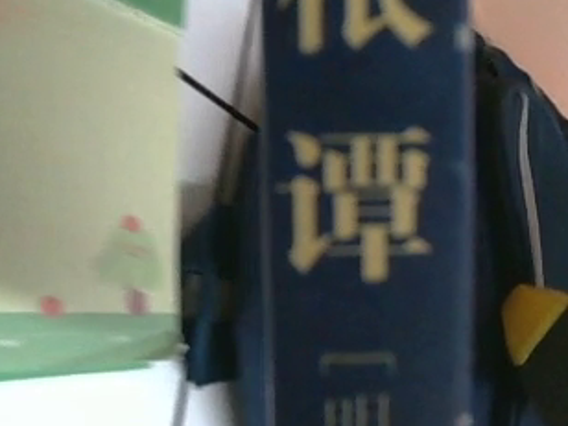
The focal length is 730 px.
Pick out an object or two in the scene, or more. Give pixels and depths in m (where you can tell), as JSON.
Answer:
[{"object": "bag", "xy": [561, 235]}, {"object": "booklet", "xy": [366, 179], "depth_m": 0.050}, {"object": "green notebook", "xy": [43, 124], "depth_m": 0.231}]

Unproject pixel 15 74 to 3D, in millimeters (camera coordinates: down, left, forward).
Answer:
(-40, 78, 226)

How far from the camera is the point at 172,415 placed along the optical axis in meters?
0.284

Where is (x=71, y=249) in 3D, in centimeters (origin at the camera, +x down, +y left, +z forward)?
(1.2, 6.6, 23.4)

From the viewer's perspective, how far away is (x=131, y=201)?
0.256 metres

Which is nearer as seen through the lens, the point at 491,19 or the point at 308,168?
the point at 308,168

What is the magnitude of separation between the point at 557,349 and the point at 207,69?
0.613 ft

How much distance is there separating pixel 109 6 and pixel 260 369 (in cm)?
13.9

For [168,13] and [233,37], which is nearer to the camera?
[168,13]

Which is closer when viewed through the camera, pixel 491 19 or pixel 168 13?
pixel 168 13

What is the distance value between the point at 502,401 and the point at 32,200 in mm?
213

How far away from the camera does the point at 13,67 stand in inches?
8.87

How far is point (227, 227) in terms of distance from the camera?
298mm

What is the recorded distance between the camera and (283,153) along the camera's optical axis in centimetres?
5.0

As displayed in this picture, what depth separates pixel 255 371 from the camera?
0.279 m

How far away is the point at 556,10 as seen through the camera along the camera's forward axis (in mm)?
594

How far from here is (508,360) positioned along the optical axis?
31.9 centimetres

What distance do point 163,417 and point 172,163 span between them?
0.316 feet
